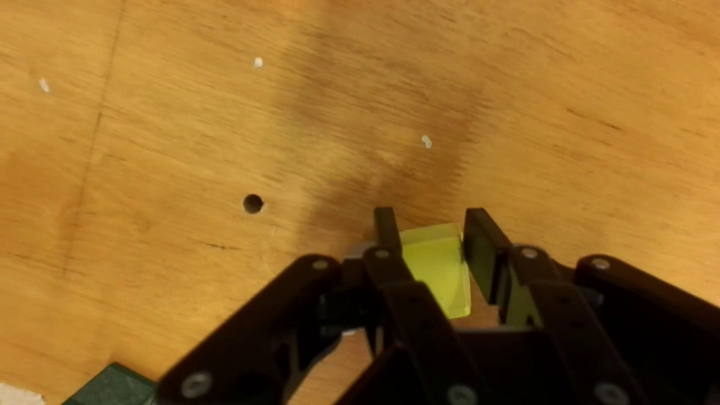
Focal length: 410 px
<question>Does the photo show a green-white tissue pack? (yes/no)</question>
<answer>no</answer>
<question>Less than 100 mm between the lens and the spot at <643, 152>? (yes/no)</question>
<answer>no</answer>
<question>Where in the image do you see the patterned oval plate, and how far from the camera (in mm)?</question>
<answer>not in view</answer>
